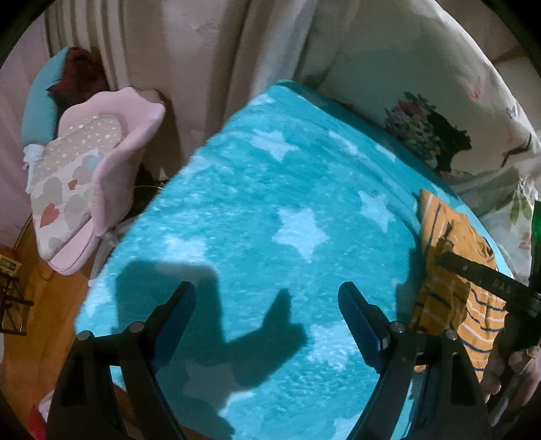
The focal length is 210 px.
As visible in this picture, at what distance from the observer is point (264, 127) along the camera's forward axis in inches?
9.27

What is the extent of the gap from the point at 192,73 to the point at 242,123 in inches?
10.47

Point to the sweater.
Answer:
(446,278)

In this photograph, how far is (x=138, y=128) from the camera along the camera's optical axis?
0.40 m

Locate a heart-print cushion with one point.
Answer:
(68,190)

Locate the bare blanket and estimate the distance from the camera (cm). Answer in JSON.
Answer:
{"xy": [271, 203], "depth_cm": 20.5}

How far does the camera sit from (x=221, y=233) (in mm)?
184

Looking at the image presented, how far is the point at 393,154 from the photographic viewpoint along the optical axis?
0.950 feet

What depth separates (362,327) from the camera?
0.259 ft

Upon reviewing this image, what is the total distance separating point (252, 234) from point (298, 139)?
5.42 inches

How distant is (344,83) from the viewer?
0.881ft

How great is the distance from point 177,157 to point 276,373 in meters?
0.77

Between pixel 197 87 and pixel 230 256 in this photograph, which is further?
pixel 197 87

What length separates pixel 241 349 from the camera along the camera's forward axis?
5.85 inches

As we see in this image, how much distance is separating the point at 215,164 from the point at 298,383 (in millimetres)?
226

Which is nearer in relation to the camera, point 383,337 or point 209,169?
point 383,337

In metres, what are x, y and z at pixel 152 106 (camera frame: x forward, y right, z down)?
(0.466, -0.339, -0.353)

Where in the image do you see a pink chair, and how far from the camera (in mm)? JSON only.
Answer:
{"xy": [114, 154], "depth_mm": 347}

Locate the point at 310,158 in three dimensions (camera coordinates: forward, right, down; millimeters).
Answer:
(236, 51, -82)

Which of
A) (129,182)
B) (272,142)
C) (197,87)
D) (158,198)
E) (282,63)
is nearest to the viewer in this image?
(158,198)

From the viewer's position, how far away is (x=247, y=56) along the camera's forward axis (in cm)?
27.1
